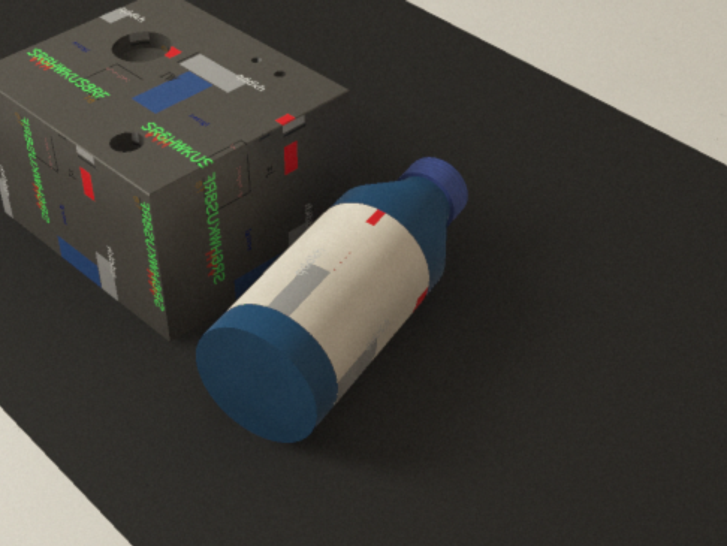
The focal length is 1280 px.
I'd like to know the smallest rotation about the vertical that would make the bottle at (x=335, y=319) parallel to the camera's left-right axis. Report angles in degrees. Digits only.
60
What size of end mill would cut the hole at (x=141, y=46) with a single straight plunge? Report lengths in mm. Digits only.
27
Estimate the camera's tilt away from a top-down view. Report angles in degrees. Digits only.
50
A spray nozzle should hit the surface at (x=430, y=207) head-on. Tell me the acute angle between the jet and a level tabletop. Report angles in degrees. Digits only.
43
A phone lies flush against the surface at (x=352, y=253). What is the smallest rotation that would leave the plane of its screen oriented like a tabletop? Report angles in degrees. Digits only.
17
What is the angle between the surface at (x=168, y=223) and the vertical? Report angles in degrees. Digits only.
0
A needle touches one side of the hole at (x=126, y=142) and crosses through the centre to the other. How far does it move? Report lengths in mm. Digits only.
14
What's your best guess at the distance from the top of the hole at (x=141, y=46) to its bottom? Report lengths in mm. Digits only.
8
